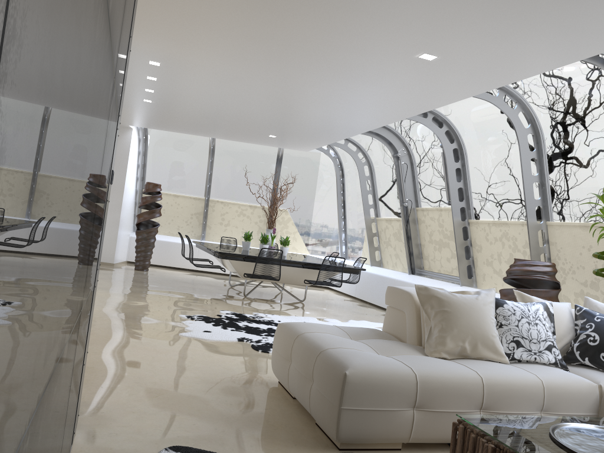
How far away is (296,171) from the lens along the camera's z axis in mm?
12198

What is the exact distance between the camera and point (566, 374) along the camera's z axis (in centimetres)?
346

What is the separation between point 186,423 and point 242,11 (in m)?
3.15

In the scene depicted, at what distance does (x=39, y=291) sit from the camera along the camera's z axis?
708 mm

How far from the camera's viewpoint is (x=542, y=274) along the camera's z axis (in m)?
5.43

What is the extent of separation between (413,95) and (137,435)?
4.62 metres

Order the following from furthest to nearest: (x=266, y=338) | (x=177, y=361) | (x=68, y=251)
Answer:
1. (x=266, y=338)
2. (x=177, y=361)
3. (x=68, y=251)

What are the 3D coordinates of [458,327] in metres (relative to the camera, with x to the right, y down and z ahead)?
(1.06, 0.68, 3.55)

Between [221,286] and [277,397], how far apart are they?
6265mm

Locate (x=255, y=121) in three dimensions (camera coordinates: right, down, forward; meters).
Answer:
(-0.76, -1.71, 8.51)

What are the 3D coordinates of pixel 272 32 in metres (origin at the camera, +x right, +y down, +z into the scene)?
(-0.26, -1.71, 4.61)

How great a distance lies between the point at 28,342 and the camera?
2.21 feet

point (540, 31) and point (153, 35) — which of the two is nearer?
point (540, 31)

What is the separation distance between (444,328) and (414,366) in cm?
56

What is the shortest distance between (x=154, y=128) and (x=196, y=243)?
2617 millimetres

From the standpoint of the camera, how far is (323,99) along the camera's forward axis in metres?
6.61

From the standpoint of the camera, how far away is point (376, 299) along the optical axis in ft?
32.3

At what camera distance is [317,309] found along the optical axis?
333 inches

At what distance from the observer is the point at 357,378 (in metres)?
2.87

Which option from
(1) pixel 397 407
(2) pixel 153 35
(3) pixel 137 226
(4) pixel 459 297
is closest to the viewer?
(1) pixel 397 407

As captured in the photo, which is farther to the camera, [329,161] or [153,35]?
[329,161]

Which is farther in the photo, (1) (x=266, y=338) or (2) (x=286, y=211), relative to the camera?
(2) (x=286, y=211)

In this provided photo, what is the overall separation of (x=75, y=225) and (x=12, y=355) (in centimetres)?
56
